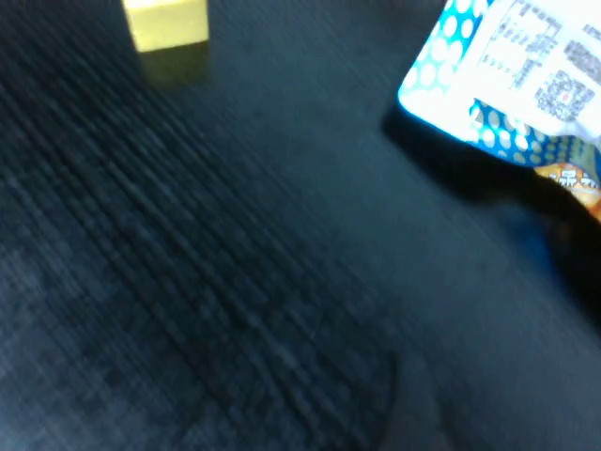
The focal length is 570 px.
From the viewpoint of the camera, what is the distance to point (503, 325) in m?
0.27

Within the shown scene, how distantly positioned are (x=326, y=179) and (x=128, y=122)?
9.4 centimetres

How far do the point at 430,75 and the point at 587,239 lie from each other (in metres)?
0.11

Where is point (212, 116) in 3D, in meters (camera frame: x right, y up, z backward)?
(-0.040, 0.057, -0.266)

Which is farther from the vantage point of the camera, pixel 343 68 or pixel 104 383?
pixel 343 68

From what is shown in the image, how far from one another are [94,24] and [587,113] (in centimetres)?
21.7

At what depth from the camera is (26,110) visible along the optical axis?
253 millimetres

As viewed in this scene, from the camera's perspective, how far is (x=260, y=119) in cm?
26.8

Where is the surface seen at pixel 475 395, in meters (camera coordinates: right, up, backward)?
(0.080, -0.071, -0.258)

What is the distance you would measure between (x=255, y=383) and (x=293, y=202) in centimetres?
8.2

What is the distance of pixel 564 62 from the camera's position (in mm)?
226

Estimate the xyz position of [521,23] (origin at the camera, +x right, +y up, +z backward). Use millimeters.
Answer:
(90, 87, -232)

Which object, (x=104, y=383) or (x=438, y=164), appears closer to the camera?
(x=104, y=383)

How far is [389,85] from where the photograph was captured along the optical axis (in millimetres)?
284

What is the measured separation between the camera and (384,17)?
29.5 centimetres

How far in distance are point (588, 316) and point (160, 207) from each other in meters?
0.21

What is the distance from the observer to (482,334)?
265 millimetres

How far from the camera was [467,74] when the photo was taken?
0.25m

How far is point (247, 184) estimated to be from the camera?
26.0 cm

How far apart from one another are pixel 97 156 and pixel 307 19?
122mm
